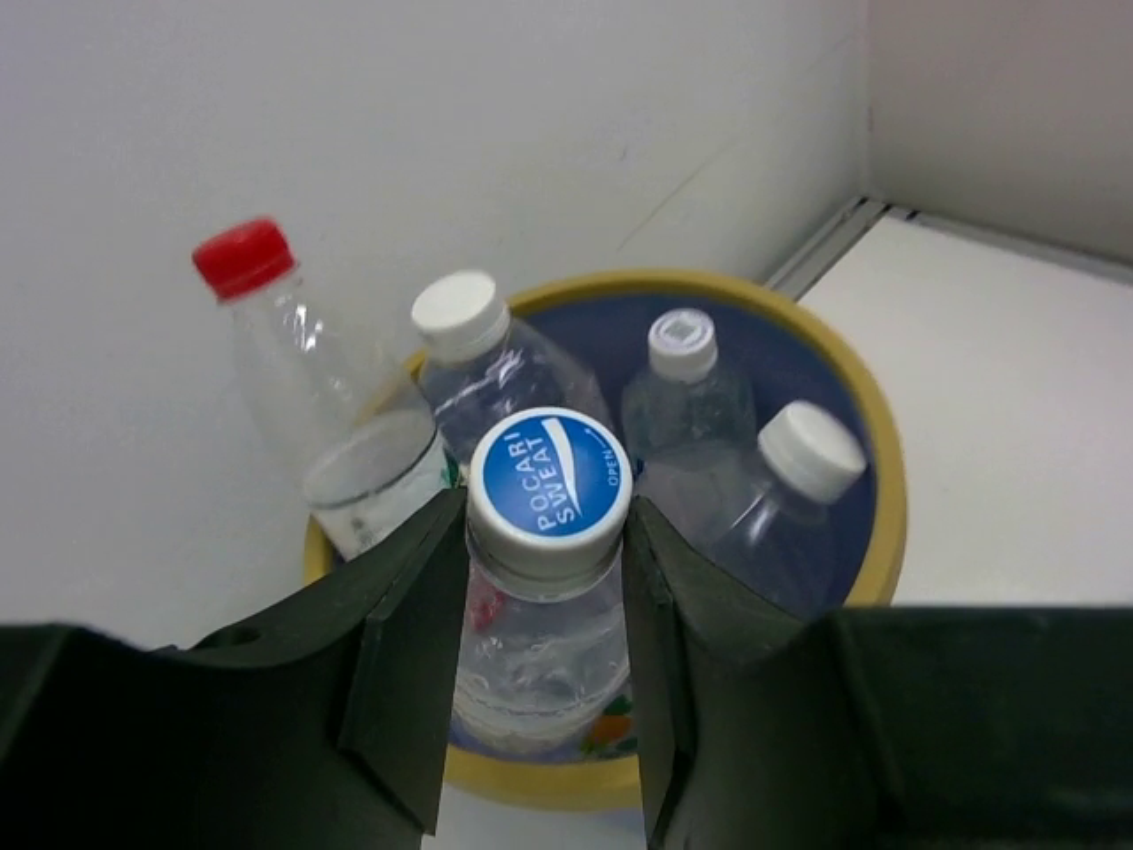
Is it untrue that the wide white cap seen at (808, 447) is not right of the bottle seen at (337, 406)?
Answer: Yes.
To keep a tool well away from the wide white cap seen at (808, 447), on which side of the bottle seen at (337, 406) should it wait, right or left in the image?
Answer: Left.
